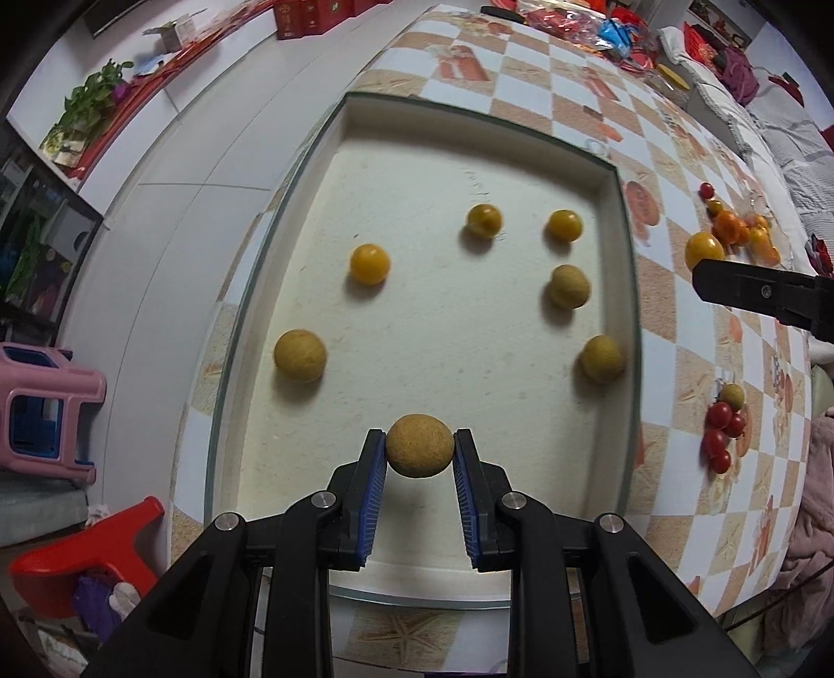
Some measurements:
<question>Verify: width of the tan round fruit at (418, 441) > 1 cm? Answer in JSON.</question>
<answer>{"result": true}</answer>
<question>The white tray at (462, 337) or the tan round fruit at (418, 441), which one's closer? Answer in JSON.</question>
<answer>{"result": "tan round fruit"}</answer>
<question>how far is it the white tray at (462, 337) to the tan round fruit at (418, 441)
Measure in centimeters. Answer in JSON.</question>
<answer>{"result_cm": 8.0}</answer>
